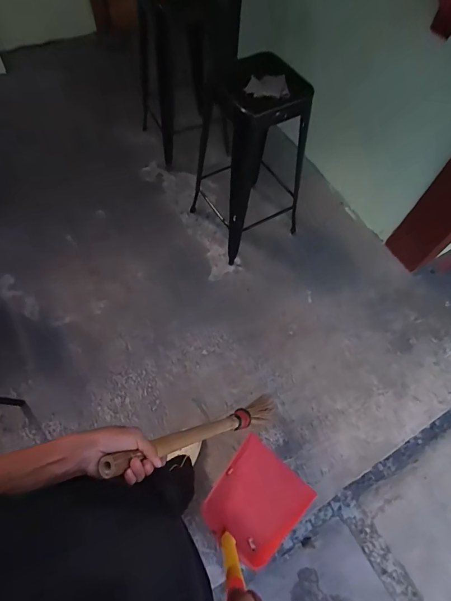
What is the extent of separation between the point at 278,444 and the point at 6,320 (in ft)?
3.99

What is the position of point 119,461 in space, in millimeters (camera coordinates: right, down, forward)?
(-133, 202, 433)

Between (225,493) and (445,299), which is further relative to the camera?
(445,299)

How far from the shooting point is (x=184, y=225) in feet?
5.79

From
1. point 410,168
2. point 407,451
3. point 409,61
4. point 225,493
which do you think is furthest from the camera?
point 410,168

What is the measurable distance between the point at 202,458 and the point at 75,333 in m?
0.74

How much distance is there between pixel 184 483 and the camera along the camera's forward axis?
3.703 feet

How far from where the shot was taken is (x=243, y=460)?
3.616 feet

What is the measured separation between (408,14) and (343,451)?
1.56m

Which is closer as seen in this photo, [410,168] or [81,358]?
[81,358]

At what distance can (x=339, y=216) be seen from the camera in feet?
5.65

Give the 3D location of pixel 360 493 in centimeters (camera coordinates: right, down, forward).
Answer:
(55.6, 79.6, 142.2)

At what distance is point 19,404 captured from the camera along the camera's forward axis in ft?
4.33

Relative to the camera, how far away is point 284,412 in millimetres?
1380

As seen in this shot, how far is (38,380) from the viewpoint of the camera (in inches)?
54.23

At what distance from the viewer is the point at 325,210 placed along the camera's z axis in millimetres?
1711

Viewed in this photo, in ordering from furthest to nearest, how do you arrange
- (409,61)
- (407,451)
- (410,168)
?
(410,168), (407,451), (409,61)

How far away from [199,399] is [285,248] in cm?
81.5

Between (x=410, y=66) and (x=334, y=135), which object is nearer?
(x=410, y=66)

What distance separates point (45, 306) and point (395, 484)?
1.68 meters

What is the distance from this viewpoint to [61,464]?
41.0 cm

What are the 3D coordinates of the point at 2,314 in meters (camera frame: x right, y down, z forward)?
(-0.937, 0.058, 1.447)

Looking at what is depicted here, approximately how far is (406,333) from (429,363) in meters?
0.15
